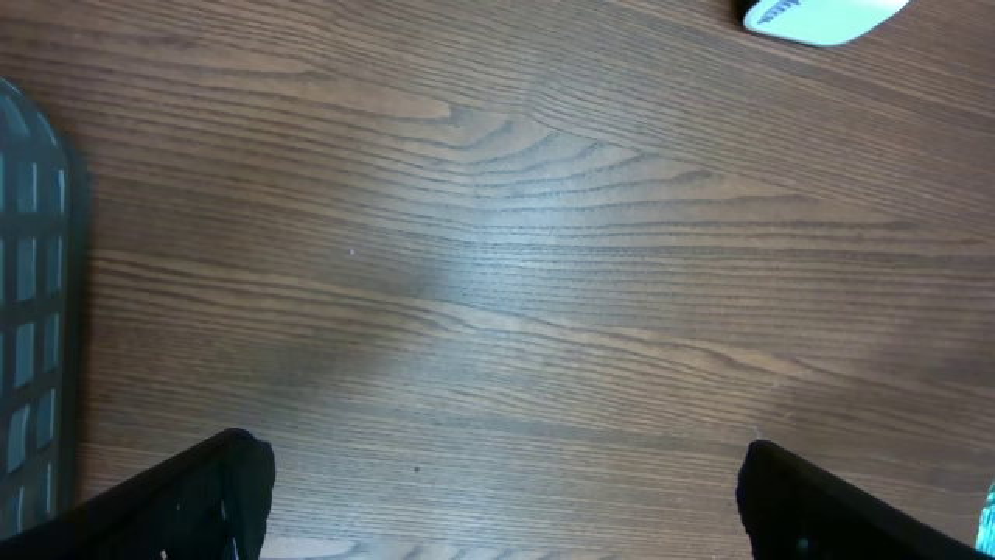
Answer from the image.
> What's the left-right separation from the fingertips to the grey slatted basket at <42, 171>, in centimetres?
left 20.2 centimetres
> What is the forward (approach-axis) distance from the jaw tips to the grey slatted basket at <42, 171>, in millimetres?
149 millimetres
